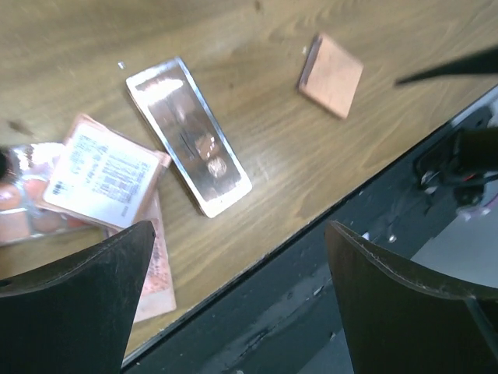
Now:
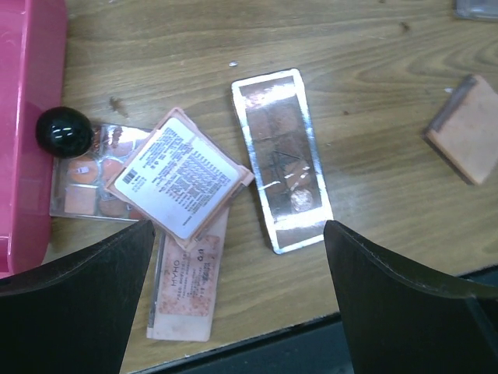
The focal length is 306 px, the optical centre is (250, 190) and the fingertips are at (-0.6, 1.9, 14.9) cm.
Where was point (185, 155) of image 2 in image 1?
[104, 155]
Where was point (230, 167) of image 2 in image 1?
[148, 154]
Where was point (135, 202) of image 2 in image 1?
[71, 210]
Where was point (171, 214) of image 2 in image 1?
[109, 210]
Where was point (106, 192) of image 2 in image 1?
[38, 209]
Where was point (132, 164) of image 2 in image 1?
[55, 175]
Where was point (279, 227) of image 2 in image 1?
[206, 194]
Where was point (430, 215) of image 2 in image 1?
[319, 151]
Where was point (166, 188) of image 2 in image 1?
[96, 188]
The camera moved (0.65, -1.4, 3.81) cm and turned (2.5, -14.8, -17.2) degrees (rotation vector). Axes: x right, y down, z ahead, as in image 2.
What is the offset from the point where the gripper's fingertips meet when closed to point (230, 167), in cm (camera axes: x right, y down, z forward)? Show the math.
Match in image 1: (148, 154)
Lens distortion: small
Without the rotation = (148, 154) rotated by (-2.5, 14.8, 17.2) degrees = (242, 153)
Disparity in y = 153 - 167 = -14 px
Pixels from centre = 153 - 190 = -37 px
Depth = (focal length × move down - pixels from centre × move ahead) / disparity = (306 × (-1.4) - (-37) × 3.81) / (-14) = (-428.4 - (-140.97)) / (-14) = -287.43 / (-14) = 20.5 cm
Right of the camera = (x - centre x) × depth / focal length = (230 - 250) × 20.5 / 306 = -1.3 cm
Down from the camera = (y - centre y) × depth / focal length = (167 - 190) × 20.5 / 306 = -1.5 cm
From the fingertips = (right, down, depth) - fingertips = (-1.3, -1.5, 20.5) - (-0.6, 1.9, 14.9) = (-0.7, -3.4, 5.6) cm
Would closing now pinch that exact spot? no
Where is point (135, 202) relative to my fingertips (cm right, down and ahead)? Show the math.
Match in image 1: (71, 210)
Lens distortion: small
Without the rotation = (71, 210) rotated by (-2.5, 14.8, 17.2) degrees = (164, 183)
Disparity in x = 164 - 135 = 29 px
Pixels from centre = 164 - 250 = -86 px
Depth = (focal length × move right - pixels from centre × move ahead) / disparity = (306 × 0.65 - (-86) × 3.81) / 29 = (198.9 - (-327.66)) / 29 = 526.56 / 29 = 18.2 cm
Right of the camera = (x - centre x) × depth / focal length = (135 - 250) × 18.2 / 306 = -6.8 cm
Down from the camera = (y - centre y) × depth / focal length = (202 - 190) × 18.2 / 306 = 0.7 cm
From the fingertips = (right, down, depth) - fingertips = (-6.8, 0.7, 18.2) - (-0.6, 1.9, 14.9) = (-6.2, -1.2, 3.3) cm
Would closing now pinch that exact spot? no
